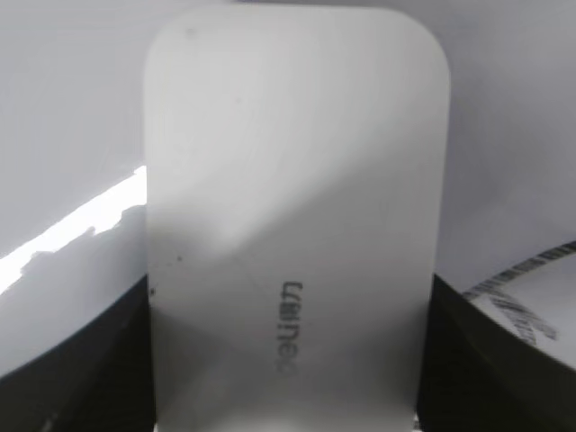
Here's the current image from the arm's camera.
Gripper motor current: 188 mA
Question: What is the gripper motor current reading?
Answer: The gripper motor current is 188 mA.

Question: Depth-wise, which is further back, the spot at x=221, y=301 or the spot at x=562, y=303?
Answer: the spot at x=562, y=303

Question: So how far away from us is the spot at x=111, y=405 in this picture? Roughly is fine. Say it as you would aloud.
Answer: seven centimetres

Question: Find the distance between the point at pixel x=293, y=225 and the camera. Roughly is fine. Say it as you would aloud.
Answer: nine centimetres

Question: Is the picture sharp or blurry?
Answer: The picture is somewhat blurry and soft.

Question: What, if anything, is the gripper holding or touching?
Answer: It seems to be holding or touching the white rounded object with grey lettering, though the contact isn't clearly visible.

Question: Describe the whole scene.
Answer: A pale, rounded rectangular object with grey lettering fills the middle of the view. Behind it is a smooth grey surface with a bright streak of light on the left and a dark band on the right. Dark shapes show at the bottom corners.

